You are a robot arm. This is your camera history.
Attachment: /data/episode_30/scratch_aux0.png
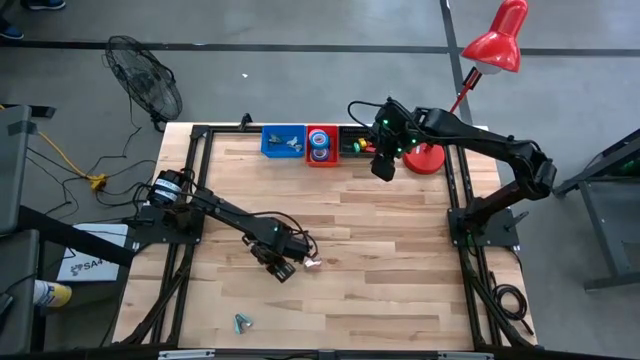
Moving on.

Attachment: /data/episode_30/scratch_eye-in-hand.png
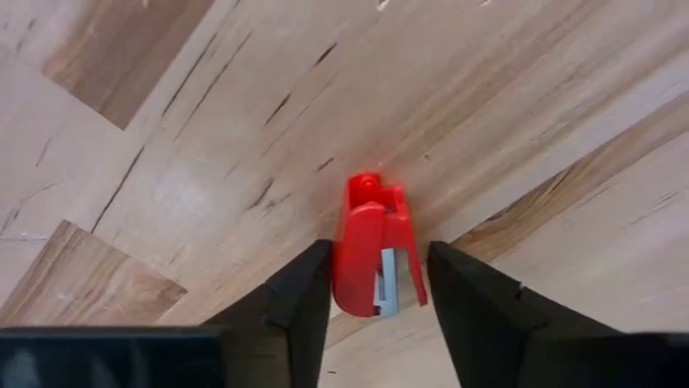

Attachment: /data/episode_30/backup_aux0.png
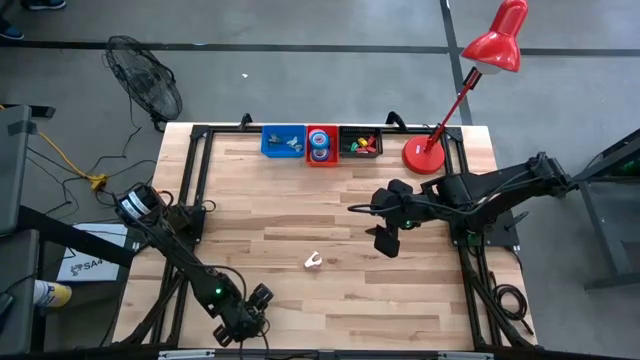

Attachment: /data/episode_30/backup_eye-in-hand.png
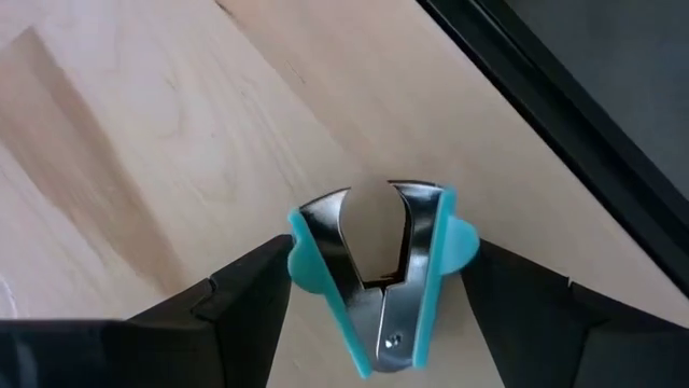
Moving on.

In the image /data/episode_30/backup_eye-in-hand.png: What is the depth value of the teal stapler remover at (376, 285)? 0.101 meters.
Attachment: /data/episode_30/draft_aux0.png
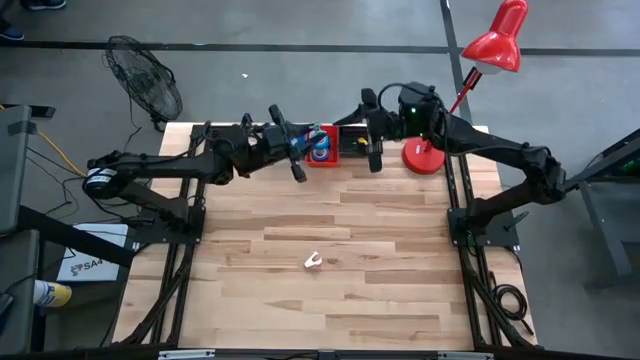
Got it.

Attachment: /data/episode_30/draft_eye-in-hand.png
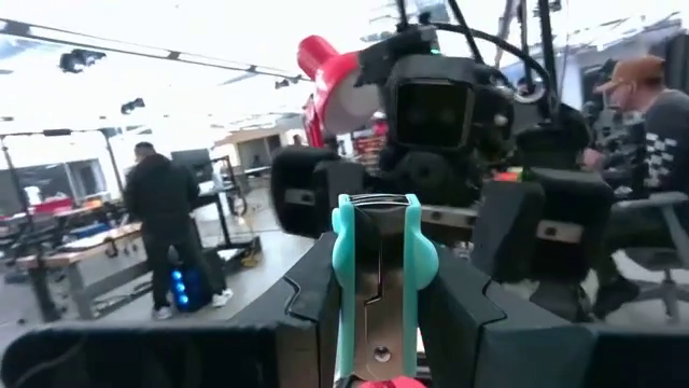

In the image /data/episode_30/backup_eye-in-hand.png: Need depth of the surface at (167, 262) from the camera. 0.113 meters.
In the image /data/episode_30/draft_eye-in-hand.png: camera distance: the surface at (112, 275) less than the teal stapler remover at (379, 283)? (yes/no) No.
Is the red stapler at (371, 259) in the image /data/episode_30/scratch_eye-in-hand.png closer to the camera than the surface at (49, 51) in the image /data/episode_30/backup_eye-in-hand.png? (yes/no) Yes.
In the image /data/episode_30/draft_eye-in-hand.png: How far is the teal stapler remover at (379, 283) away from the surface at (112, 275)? 3.865 meters.
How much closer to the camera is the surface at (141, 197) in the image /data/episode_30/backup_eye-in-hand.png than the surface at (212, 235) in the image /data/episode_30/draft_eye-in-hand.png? 4.391 meters.
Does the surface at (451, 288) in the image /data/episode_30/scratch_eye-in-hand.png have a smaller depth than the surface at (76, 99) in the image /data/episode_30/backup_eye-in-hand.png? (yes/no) Yes.
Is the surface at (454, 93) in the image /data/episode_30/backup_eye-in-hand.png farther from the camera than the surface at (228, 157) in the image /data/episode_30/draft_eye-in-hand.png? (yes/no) No.
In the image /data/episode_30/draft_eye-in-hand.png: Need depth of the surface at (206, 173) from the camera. 4.332 meters.
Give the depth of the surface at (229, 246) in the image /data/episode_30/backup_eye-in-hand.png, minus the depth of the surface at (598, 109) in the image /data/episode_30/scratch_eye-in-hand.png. 0.042 meters.
